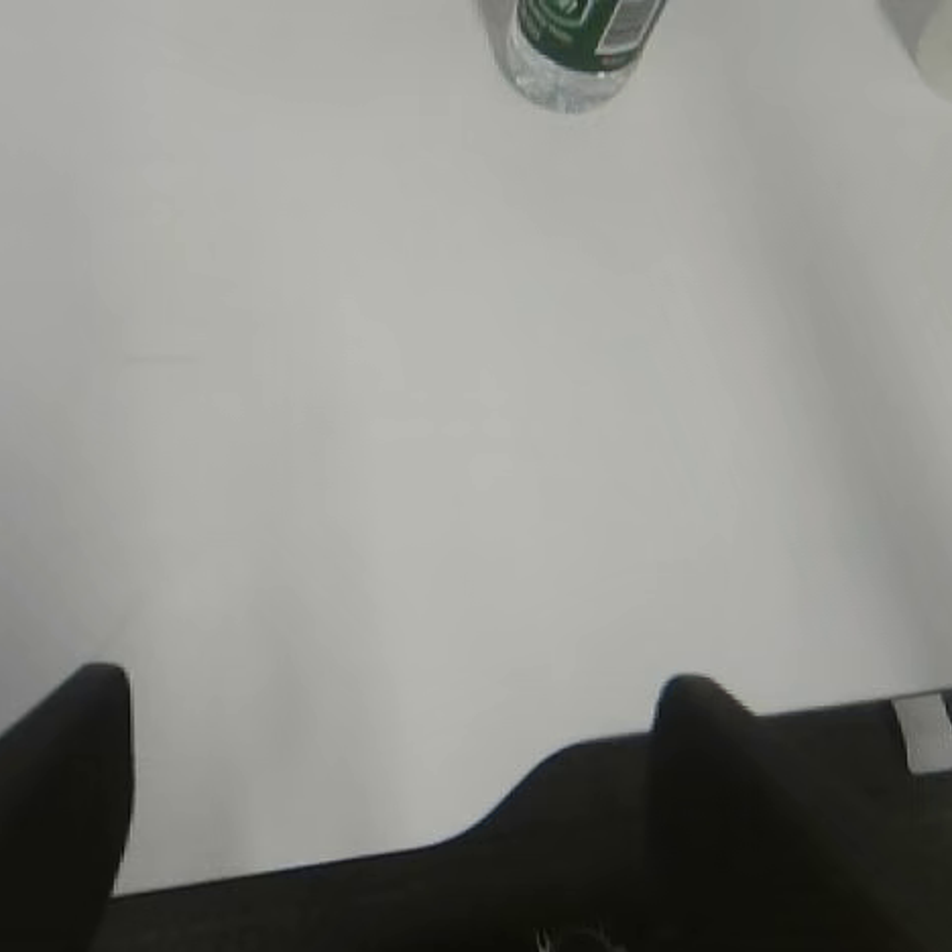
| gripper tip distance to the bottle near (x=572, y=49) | 364mm |
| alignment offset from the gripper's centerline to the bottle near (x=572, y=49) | 73mm right and 80mm up |
